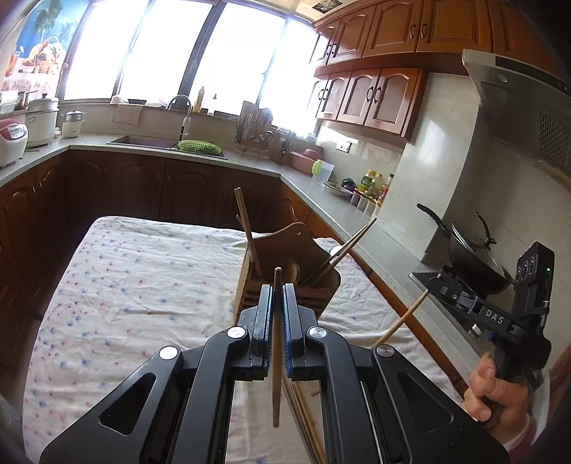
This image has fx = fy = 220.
Kindly provide the distance between pixel (263, 208) and pixel (310, 186). -> Taking depth into account, pixel (263, 208) and pixel (310, 186) are 0.344 m apart.
How far does the camera sit from pixel (310, 186)? -> The camera depth at pixel (310, 186) is 1.299 m.
Pixel (356, 277) is how far from pixel (342, 284)? -> The distance from pixel (342, 284) to pixel (356, 277) is 0.081 m.
From this vantage point, how far off is pixel (342, 284)? -> The distance between the lens and pixel (342, 284) is 0.558 m.
Pixel (356, 277) is it farther from camera than pixel (263, 208)? True or false? -> false
Would you say pixel (355, 64) sits under 0.6 m away from the camera? True or false? -> false
Which is further into the scene, pixel (110, 184) or pixel (138, 69)? -> Of the pair pixel (110, 184) and pixel (138, 69), the one farther out is pixel (138, 69).
